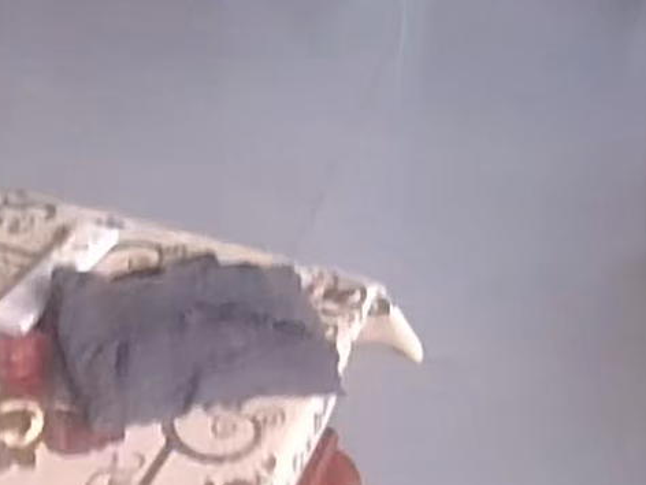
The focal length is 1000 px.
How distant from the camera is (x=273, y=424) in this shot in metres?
0.691

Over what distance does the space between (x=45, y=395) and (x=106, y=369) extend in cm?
4.4

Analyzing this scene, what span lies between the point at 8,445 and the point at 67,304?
11.2cm

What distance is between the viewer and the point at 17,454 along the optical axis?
0.659 m

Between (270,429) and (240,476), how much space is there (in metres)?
0.045

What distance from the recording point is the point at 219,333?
73.1 centimetres

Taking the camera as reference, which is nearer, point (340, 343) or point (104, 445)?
point (104, 445)

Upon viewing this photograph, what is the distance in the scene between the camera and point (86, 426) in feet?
2.220

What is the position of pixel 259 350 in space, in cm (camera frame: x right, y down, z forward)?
(-4.6, 7.8, 72.8)

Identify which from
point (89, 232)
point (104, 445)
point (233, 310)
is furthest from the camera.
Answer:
point (89, 232)

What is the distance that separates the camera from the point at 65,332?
722 mm

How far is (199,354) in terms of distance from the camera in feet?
2.363

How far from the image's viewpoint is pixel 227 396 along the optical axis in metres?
0.707

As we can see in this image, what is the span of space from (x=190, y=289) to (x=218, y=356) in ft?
0.196

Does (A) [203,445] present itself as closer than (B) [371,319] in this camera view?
Yes

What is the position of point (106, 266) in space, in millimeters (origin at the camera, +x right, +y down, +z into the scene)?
(-176, 19, 818)

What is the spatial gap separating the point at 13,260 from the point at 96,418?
0.692 feet

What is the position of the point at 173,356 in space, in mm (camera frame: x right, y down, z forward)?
(-107, 82, 717)

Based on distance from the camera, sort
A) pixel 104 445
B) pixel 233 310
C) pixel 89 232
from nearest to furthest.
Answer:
1. pixel 104 445
2. pixel 233 310
3. pixel 89 232

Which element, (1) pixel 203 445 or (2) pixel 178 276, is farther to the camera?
(2) pixel 178 276

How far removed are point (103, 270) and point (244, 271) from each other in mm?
117

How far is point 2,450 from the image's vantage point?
2.174ft

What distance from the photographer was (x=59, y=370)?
715 millimetres
